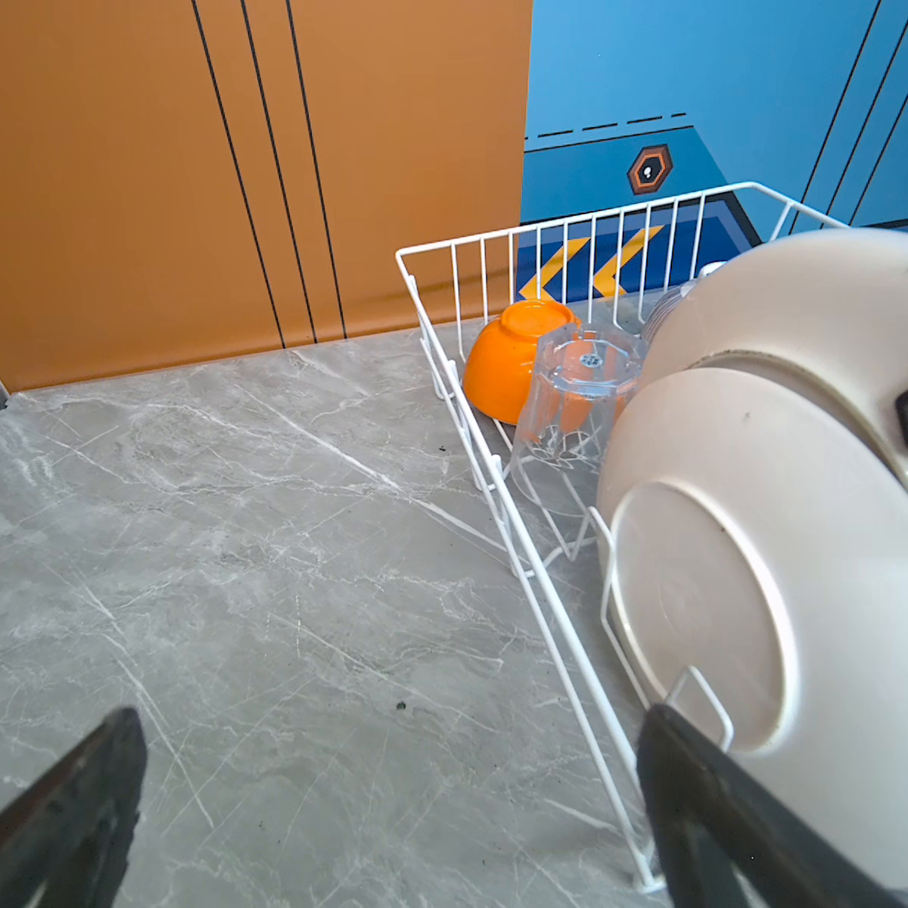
To reach the plain white plate at (788, 584), does the orange bowl at (500, 357) need to go left or right, judging by the image?
=> right
Taking the orange bowl at (500, 357) as the reference, is the plain white plate at (788, 584) farther or closer from the camera's point of view?
=> closer
